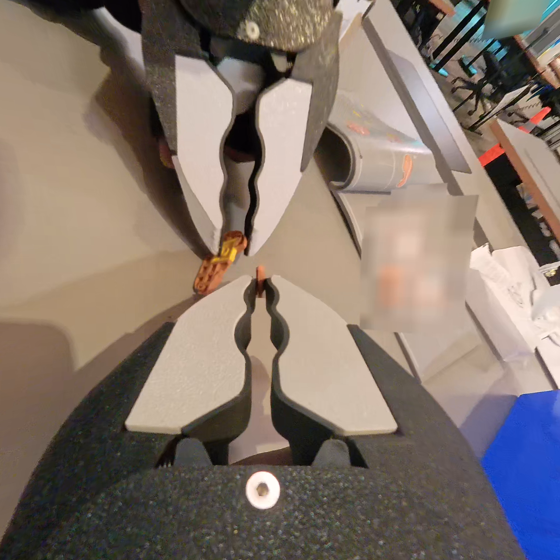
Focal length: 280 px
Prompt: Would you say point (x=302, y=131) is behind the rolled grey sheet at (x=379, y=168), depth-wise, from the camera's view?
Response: no

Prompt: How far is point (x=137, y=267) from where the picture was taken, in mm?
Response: 152 mm

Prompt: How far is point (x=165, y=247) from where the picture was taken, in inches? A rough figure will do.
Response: 7 in

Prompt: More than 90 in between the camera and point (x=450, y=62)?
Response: yes

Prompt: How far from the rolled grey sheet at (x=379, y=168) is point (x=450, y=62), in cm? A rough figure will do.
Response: 608 cm

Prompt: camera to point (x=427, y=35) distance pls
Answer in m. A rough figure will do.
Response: 2.37 m

